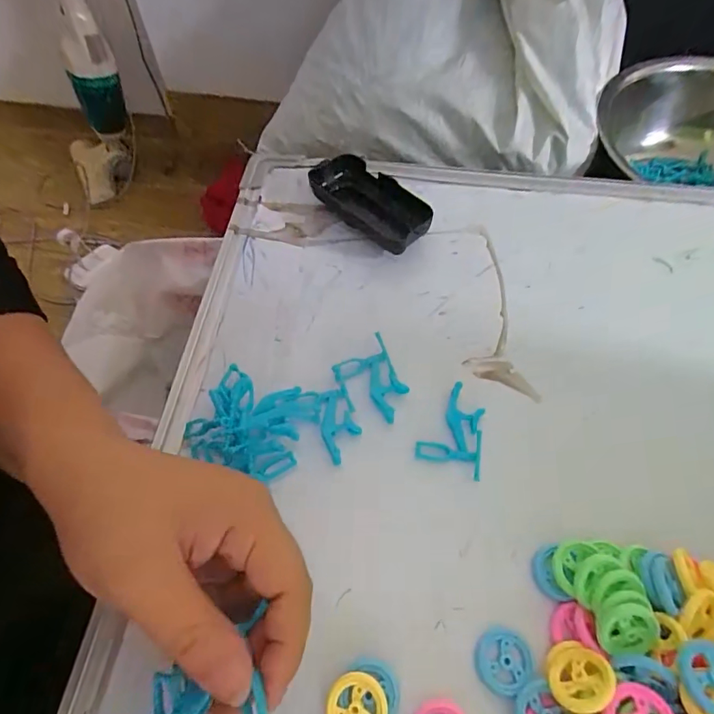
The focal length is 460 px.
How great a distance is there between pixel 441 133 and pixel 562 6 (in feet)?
0.683

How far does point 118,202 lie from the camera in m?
1.308

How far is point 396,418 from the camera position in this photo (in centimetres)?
29.7

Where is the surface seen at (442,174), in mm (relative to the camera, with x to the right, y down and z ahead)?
(82, -173, 437)

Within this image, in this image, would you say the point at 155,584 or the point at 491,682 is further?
the point at 491,682

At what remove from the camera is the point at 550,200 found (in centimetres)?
41.8

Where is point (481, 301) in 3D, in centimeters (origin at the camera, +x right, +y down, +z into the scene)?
(9.8, -4.4, 35.6)

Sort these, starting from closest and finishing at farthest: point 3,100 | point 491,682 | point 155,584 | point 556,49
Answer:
point 155,584, point 491,682, point 556,49, point 3,100

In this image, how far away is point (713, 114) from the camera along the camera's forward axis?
27.95 inches

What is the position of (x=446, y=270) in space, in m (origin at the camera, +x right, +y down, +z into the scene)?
(0.074, -0.070, 0.371)

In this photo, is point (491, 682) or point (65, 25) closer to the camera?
point (491, 682)

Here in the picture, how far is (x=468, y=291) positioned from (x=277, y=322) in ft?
0.495

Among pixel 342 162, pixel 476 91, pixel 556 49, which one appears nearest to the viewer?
pixel 342 162

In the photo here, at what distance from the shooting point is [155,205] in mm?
1304

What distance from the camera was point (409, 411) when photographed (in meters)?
0.300

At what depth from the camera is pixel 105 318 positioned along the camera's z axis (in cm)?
57.5

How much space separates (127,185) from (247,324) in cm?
117.6

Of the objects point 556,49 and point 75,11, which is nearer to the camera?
point 556,49

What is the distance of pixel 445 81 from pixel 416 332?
0.531 metres

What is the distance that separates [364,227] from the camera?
0.393 m

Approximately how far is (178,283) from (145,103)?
84.2 centimetres

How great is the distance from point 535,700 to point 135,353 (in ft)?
1.885

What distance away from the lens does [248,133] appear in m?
1.195
